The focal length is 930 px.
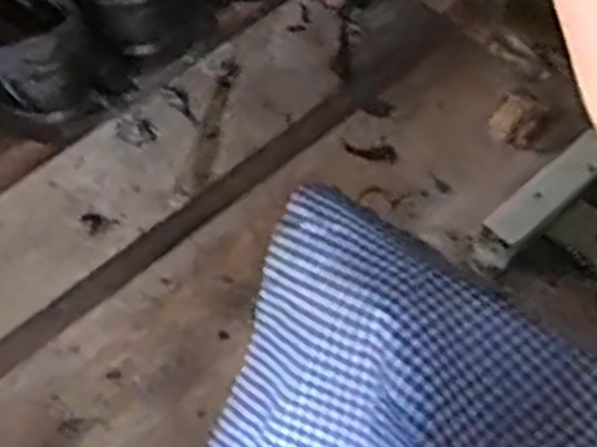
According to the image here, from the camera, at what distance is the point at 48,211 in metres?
1.30

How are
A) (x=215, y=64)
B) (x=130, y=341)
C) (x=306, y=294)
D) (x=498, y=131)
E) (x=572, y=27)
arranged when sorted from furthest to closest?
1. (x=215, y=64)
2. (x=498, y=131)
3. (x=130, y=341)
4. (x=306, y=294)
5. (x=572, y=27)

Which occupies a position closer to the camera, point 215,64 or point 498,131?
point 498,131

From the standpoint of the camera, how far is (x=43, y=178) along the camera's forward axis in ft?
4.33

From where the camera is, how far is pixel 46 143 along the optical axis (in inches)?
27.84

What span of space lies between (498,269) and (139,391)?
50.0cm

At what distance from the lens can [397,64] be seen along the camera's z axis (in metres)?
1.37

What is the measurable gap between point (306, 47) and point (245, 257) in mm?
398

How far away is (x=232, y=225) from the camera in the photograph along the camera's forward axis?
129.9 centimetres

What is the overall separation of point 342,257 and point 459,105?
74.0 cm

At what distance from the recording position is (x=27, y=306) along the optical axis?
1.26m

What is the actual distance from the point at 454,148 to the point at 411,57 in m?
0.16

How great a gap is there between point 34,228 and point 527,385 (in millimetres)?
848

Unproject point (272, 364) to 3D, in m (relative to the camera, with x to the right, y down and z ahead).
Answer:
(-0.021, 0.111, 0.732)

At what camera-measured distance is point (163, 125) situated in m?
1.38

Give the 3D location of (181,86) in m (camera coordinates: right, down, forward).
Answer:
(-0.184, -0.216, 1.437)

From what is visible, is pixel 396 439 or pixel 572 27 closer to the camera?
pixel 572 27

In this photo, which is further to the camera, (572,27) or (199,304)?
(199,304)

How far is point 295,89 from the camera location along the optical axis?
1448 millimetres

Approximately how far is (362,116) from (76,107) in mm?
779

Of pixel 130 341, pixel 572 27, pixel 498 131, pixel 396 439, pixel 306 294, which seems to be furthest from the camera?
pixel 498 131

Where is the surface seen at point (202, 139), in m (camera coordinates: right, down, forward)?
(-0.147, -0.127, 1.393)

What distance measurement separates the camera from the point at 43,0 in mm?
731
